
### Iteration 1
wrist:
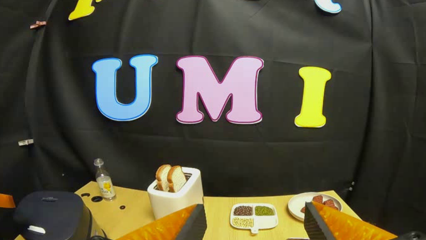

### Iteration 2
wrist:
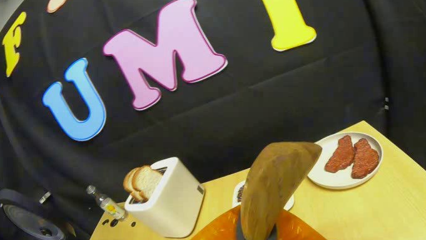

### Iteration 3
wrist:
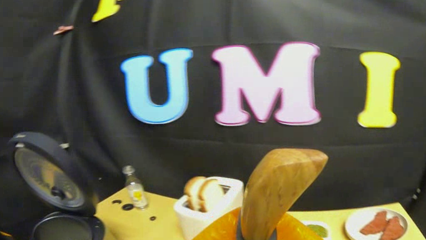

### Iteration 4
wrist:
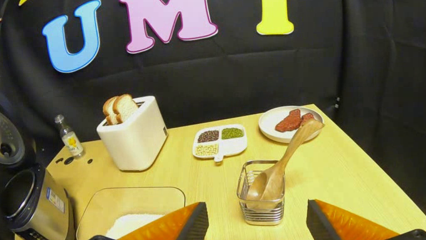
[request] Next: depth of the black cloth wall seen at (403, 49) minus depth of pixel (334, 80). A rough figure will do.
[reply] -36 centimeters
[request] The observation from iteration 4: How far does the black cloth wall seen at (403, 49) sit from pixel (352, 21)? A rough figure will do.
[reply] 29 centimeters
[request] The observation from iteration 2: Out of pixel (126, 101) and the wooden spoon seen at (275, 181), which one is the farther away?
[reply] Pixel (126, 101)
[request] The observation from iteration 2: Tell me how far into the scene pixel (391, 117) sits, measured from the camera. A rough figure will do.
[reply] 62 centimeters
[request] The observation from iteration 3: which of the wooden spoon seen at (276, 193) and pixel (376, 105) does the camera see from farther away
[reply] Pixel (376, 105)
